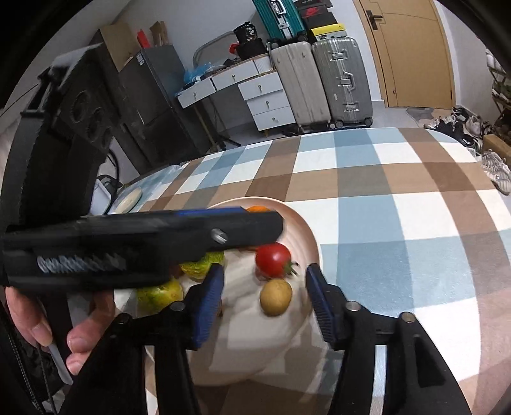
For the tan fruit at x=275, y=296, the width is 0.023 meters.
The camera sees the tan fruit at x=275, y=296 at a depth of 0.136 meters.
